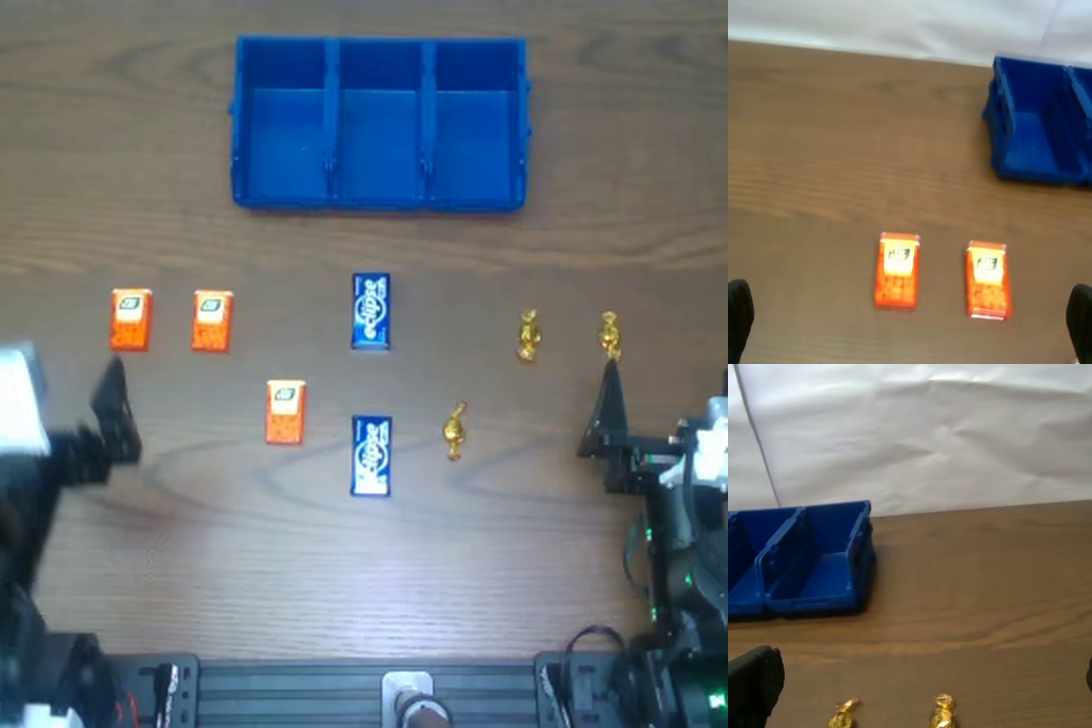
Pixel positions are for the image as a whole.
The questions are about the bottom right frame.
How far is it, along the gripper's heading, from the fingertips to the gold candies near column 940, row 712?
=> 0.10 m.
